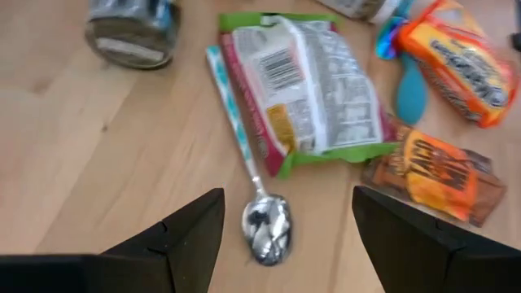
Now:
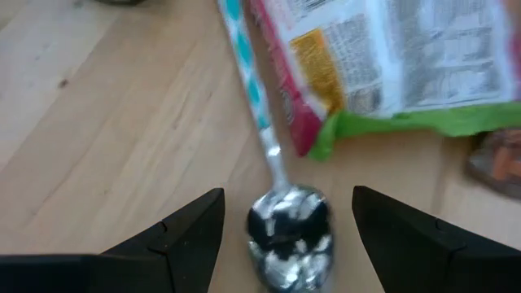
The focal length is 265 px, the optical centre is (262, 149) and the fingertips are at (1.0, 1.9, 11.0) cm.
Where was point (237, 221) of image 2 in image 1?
[234, 218]
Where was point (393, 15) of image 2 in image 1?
[320, 96]
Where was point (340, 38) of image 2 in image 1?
[294, 110]
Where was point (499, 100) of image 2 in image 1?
[375, 142]
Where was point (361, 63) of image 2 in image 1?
[305, 124]
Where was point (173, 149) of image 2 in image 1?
[189, 173]
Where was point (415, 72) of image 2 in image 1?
[333, 127]
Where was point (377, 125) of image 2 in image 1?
[314, 158]
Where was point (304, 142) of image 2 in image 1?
[274, 169]
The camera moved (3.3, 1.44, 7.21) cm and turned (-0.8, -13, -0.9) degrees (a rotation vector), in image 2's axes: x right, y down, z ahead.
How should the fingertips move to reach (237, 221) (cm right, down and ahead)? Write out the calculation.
Same point in image 1: (234, 218)
Lens distortion: small
Without the rotation = (234, 218) rotated by (0.8, 13, 0.9) degrees = (293, 214)
Shift in x = 293 - 237 = 56 px
Pixels from centre = 293 - 262 = 31 px
Depth = (focal length × move right - pixels from centre × move ahead) / shift = (265 × 3.3 - 31 × 7.21) / 56 = (874.5 - 223.51) / 56 = 650.99 / 56 = 11.6 cm
Right of the camera = (x - centre x) × depth / focal length = (237 - 262) × 11.6 / 265 = -1.1 cm
Down from the camera = (y - centre y) × depth / focal length = (221 - 149) × 11.6 / 265 = 3.2 cm
From the fingertips = (right, down, depth) - fingertips = (-1.1, 3.2, 11.6) - (1.0, 1.9, 11.0) = (-2.1, 1.3, 0.6) cm
Would closing now pinch that exact spot? maybe
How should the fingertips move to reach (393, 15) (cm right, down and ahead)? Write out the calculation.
Same point in image 1: (320, 96)
Lens distortion: small
Without the rotation = (320, 96) rotated by (0.8, 13, 0.9) degrees = (389, 89)
Shift in y = 89 - 15 = 74 px
Pixels from centre = 89 - 149 = -60 px
Depth = (focal length × move down - pixels from centre × move ahead) / shift = (265 × 1.44 - (-60) × 7.21) / 74 = (381.6 - (-432.6)) / 74 = 814.2 / 74 = 11.0 cm
Right of the camera = (x - centre x) × depth / focal length = (393 - 262) × 11.0 / 265 = 5.4 cm
Down from the camera = (y - centre y) × depth / focal length = (15 - 149) × 11.0 / 265 = -5.6 cm
From the fingertips = (right, down, depth) - fingertips = (5.4, -5.6, 11.0) - (1.0, 1.9, 11.0) = (4.4, -7.5, 0.0) cm
Would closing now pinch that exact spot? no
